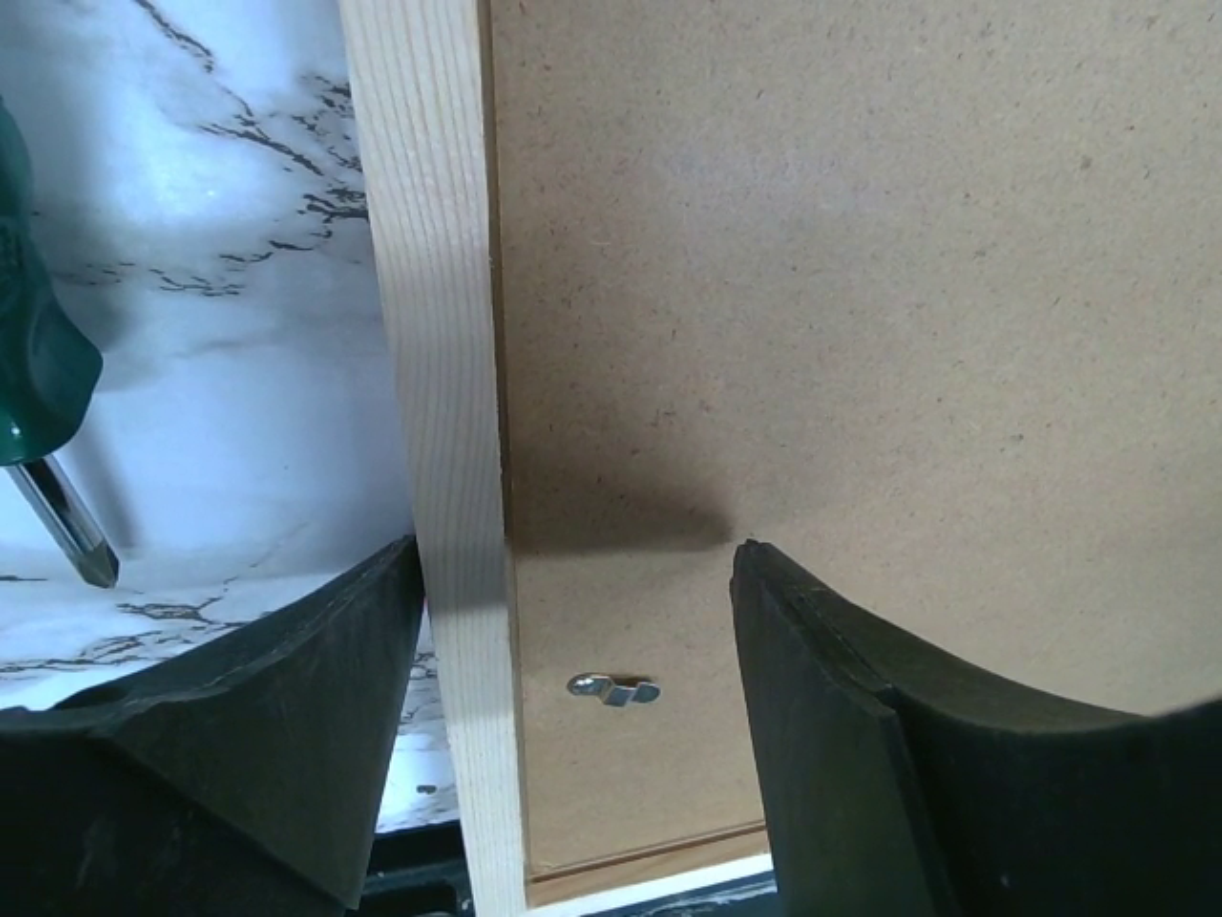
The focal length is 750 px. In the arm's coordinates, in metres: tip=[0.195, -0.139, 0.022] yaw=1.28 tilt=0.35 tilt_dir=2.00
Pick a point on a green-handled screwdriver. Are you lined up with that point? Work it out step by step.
Green-handled screwdriver: at (48, 362)
Going straight down, the gripper lands at: (576, 540)
Error right in the image ≈ -0.071 m
Error up in the image ≈ 0.057 m
Image right, in the arm's axes = (cos(yaw), sin(yaw)) = (cos(1.28), sin(1.28)) = (0.287, 0.958)
Image up, in the arm's axes = (-sin(yaw), cos(yaw)) = (-0.958, 0.287)
Move = error right × image right + error up × image up = -0.071 × (0.287, 0.958) + 0.057 × (-0.958, 0.287) = (-0.075, -0.052) m
Goal = tip + move = (0.195, -0.139) + (-0.075, -0.052) = (0.120, -0.191) m
Length of the move = √((-0.075)² + (-0.052)²) = 0.091 m
Lined up (within 0.02 m)? 0.091 ≥ 0.02, so no
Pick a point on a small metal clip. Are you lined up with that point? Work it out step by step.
Small metal clip: at (617, 692)
Going straight down, the gripper lands at: (576, 540)
Error right in the image ≈ 0.008 m
Error up in the image ≈ -0.053 m
Image right, in the arm's axes = (cos(yaw), sin(yaw)) = (cos(1.28), sin(1.28)) = (0.287, 0.958)
Image up, in the arm's axes = (-sin(yaw), cos(yaw)) = (-0.958, 0.287)
Move = error right × image right + error up × image up = 0.008 × (0.287, 0.958) + (-0.053) × (-0.958, 0.287) = (0.053, -0.008) m
Goal = tip + move = (0.195, -0.139) + (0.053, -0.008) = (0.248, -0.147) m
Length of the move = √(0.053² + (-0.008)²) = 0.054 m
Lined up (within 0.02 m)? 0.054 ≥ 0.02, so no
